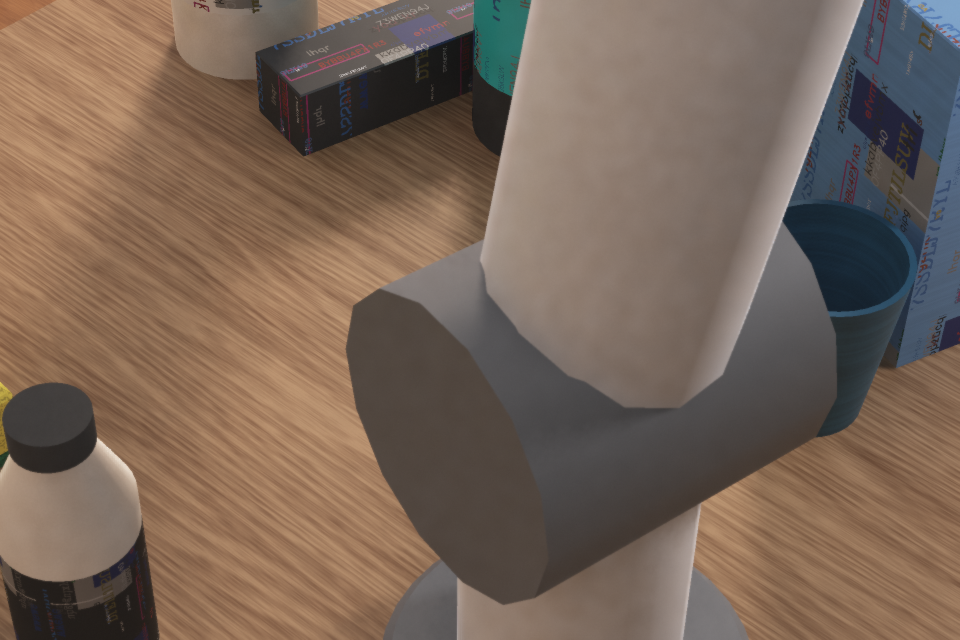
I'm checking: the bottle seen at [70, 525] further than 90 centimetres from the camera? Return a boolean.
False
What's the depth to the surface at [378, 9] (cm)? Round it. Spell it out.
One hundred three centimetres.
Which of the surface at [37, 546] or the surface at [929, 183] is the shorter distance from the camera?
The surface at [37, 546].
